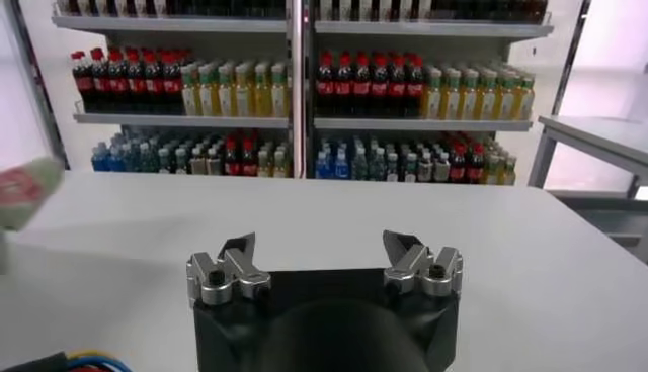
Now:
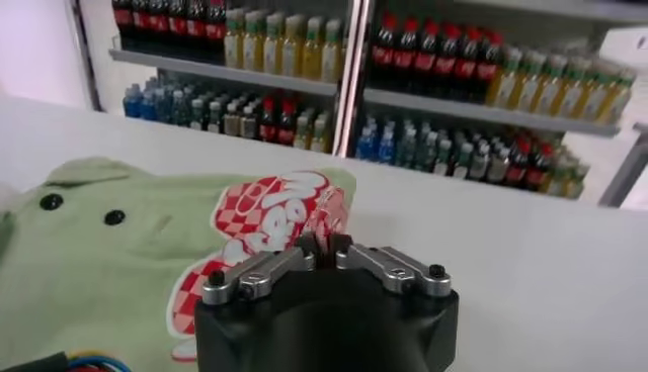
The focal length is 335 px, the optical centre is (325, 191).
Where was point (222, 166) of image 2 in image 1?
[194, 195]
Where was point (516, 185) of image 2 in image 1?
[460, 181]
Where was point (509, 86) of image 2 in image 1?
[436, 99]
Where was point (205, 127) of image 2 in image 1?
[172, 172]
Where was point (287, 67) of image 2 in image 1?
[242, 109]
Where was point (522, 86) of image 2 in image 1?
[447, 97]
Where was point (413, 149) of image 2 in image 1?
[365, 164]
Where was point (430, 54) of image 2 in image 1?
[365, 81]
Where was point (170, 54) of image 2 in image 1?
[132, 111]
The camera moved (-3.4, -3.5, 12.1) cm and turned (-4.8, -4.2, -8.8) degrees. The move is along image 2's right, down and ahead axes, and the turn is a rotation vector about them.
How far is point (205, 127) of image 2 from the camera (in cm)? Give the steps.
Same point in image 1: (172, 172)
Lens distortion: small
With the camera's turn undone = (172, 172) rotated by (4.8, 4.2, 8.8) degrees = (206, 124)
Shift in y = 124 − 127 = -3 px, too small to triangulate
Depth by eye ≈ 136.0 cm
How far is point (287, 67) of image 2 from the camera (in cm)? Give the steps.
Same point in image 1: (242, 109)
Lens distortion: small
With the camera's turn undone = (242, 109) rotated by (4.8, 4.2, 8.8) degrees = (282, 70)
Shift in x = 282 − 287 = -5 px, too small to triangulate
Depth by eye ≈ 121.4 cm
